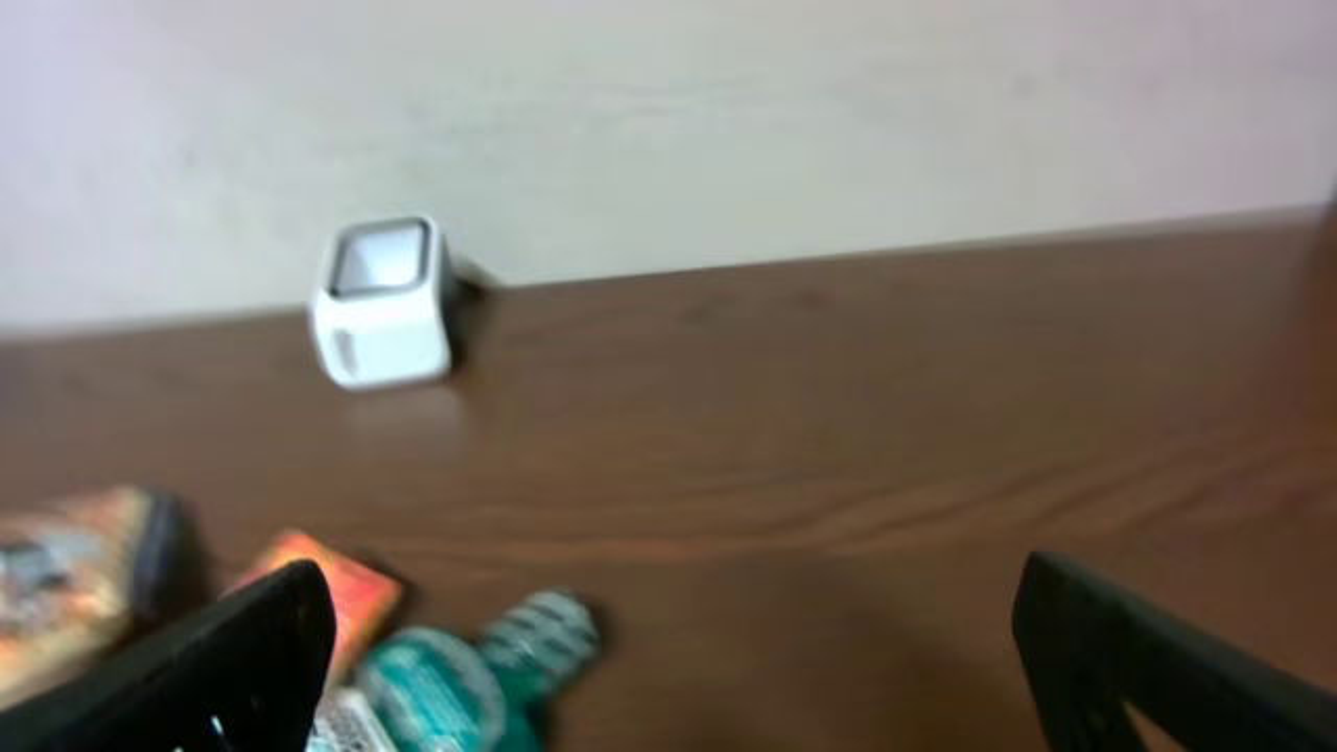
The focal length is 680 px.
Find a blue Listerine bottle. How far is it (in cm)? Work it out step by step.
Pixel: (452, 692)
Edges: (377, 716), (592, 656)
Apparent size = √((592 - 377)² + (716 - 656)²) = 223 px
True size ≈ 7.7 cm
Depth = focal length × true size / apparent size = 680 × 7.7 / 223 = 23.5 cm
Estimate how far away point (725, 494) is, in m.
0.353
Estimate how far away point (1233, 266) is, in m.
0.504
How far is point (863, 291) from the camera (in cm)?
53.1
